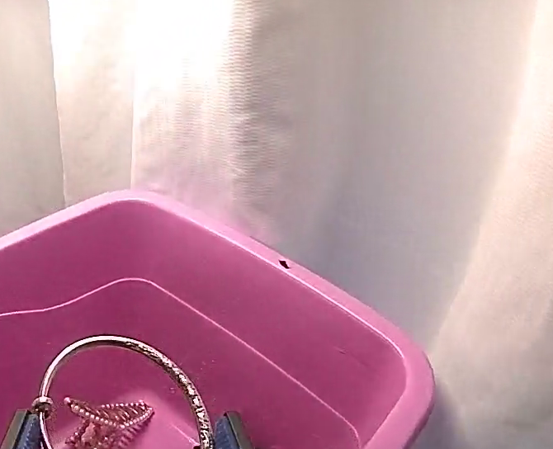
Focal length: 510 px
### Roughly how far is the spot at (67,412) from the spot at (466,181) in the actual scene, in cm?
About 33 centimetres

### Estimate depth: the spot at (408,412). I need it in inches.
About 8 inches

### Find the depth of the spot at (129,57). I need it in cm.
About 38 centimetres

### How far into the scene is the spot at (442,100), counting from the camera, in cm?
About 26 centimetres

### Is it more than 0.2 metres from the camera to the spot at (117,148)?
Yes

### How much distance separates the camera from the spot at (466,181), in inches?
About 10 inches

